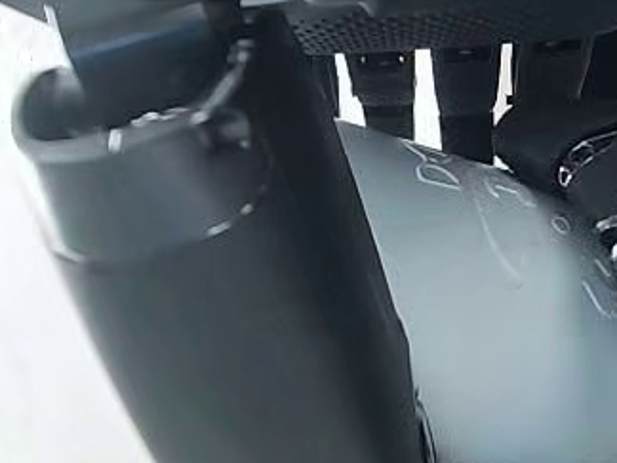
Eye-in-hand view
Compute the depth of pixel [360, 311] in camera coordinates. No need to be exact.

3 inches

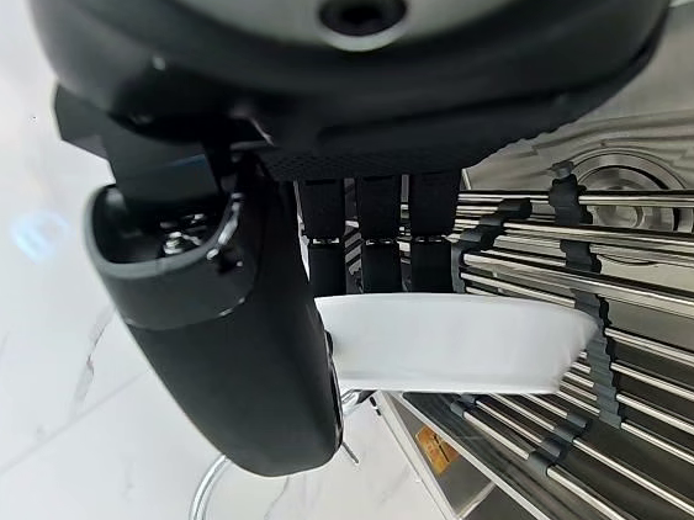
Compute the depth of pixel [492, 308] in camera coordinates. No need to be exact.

5 inches

